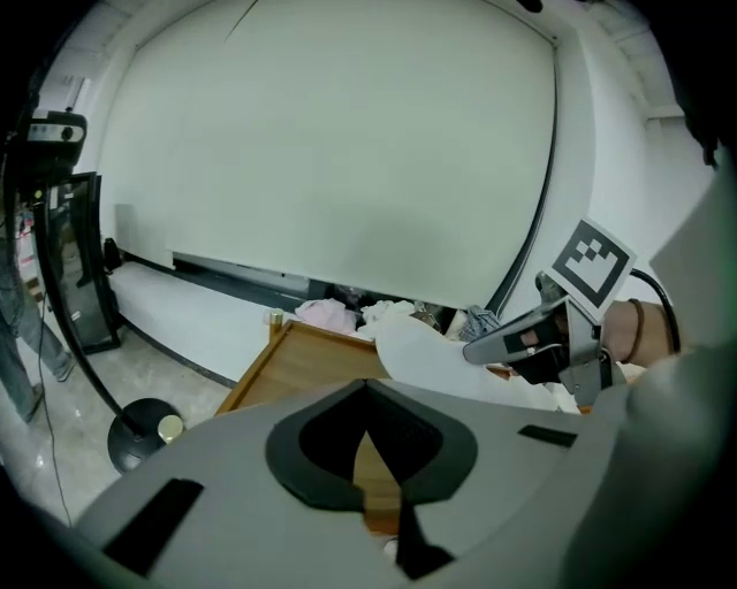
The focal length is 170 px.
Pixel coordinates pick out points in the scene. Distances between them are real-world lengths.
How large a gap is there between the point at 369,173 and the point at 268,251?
0.482m

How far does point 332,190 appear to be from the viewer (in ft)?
1.814

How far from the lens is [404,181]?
0.544 meters

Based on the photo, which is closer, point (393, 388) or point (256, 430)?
point (256, 430)

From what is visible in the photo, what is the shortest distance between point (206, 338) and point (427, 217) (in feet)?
3.401

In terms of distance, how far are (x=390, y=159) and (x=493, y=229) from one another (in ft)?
1.699

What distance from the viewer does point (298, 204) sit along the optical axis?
0.568 metres

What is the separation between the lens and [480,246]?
0.657 metres

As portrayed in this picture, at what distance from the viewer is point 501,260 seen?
2.256 feet

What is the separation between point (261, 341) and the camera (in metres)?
0.632

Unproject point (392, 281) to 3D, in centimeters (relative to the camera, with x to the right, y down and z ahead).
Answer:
(12.8, -6.7, 72.3)

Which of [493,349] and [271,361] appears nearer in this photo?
[493,349]

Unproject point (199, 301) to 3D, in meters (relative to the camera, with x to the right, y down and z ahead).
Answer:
(-0.827, 0.025, 0.696)

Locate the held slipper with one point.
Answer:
(426, 352)

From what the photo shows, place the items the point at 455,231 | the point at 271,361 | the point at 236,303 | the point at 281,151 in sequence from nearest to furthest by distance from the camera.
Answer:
the point at 271,361 → the point at 281,151 → the point at 455,231 → the point at 236,303

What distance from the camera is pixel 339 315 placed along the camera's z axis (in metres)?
0.717

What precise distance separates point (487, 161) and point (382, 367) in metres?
0.832

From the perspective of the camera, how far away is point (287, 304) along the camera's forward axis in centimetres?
84.3
